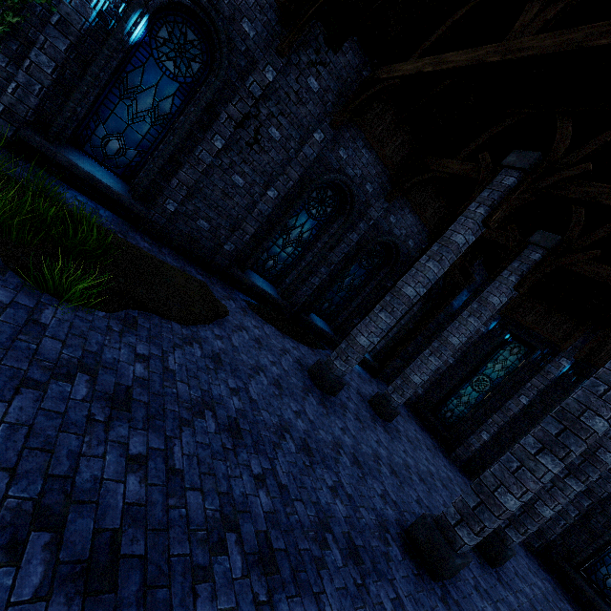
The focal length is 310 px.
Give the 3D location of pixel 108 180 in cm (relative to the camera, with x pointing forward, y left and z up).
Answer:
(686, 442, 280)

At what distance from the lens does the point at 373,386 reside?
1268cm

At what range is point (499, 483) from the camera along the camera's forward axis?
4.57 metres

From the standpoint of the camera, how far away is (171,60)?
669cm

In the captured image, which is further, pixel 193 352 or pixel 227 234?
pixel 227 234

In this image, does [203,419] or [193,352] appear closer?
[203,419]

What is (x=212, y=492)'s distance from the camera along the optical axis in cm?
307

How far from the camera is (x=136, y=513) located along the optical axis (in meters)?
2.41

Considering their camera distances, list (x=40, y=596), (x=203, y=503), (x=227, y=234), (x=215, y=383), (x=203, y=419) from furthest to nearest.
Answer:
(x=227, y=234)
(x=215, y=383)
(x=203, y=419)
(x=203, y=503)
(x=40, y=596)

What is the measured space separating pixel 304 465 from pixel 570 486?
19.0ft

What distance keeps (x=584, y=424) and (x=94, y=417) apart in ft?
19.9

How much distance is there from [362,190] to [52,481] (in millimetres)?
9584

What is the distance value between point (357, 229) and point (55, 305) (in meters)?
8.46

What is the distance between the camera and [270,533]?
3.17 metres

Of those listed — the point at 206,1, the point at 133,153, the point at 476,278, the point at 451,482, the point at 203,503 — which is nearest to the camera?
the point at 203,503

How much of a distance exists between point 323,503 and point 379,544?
3.50ft

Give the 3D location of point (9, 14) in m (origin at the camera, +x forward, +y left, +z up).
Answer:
(3.07, 2.98, 2.92)

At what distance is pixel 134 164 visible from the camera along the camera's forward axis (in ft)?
24.1

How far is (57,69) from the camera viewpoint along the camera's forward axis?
579cm

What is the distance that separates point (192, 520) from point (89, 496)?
0.87 metres

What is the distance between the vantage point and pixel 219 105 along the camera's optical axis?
709 cm

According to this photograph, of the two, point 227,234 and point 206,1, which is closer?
point 206,1

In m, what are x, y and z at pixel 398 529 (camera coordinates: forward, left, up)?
(5.01, -1.53, -3.67)
